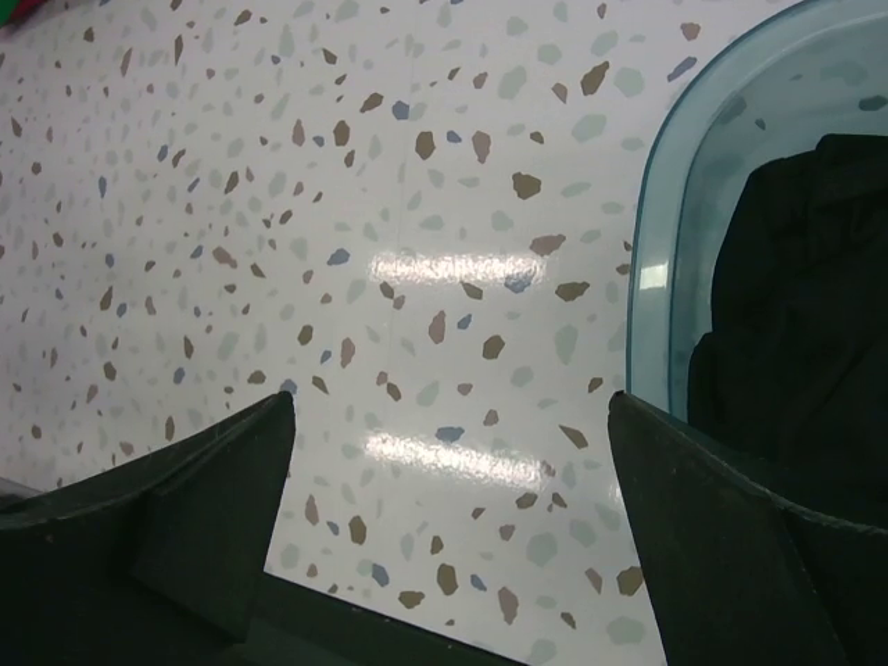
- how far do the fingers have to go forward to get to the cloth @ (787, 378)
- The cloth @ (787, 378): 0.045 m.
- Tell me the sideways offset of the cloth @ (787, 378) relative to the end effector.
- 0.134 m right, more or less.
